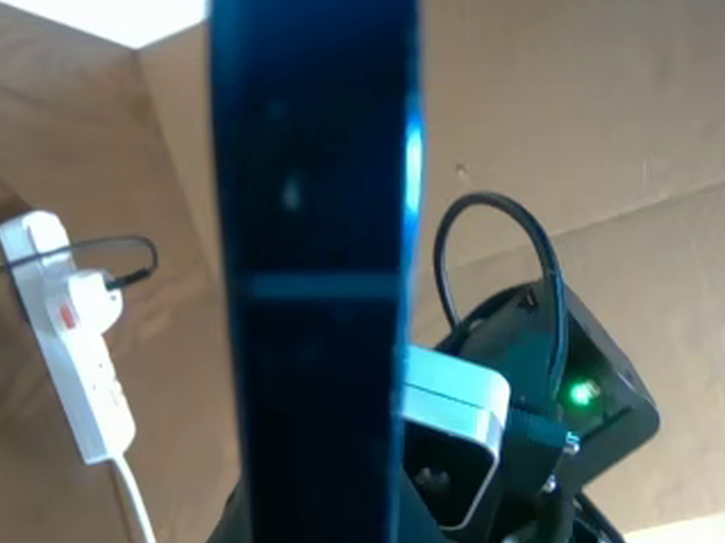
depth of the spot at pixel column 671, row 326 ... 91.7 cm
depth of the spot at pixel column 135, row 441 ... 67.8 cm
larger camera distance the spot at pixel column 332, row 414 or the spot at pixel column 451, row 94 ... The spot at pixel column 451, row 94
the spot at pixel column 539, row 153 vs the spot at pixel column 21, row 153 closest ... The spot at pixel column 21, row 153
range to the spot at pixel column 46, row 237 ... 58.8 cm
distance the spot at pixel column 135, row 441 to the spot at pixel column 539, row 153 ... 56.9 cm
range the spot at pixel column 21, row 153 to the spot at pixel column 451, row 94 ... 50.8 cm
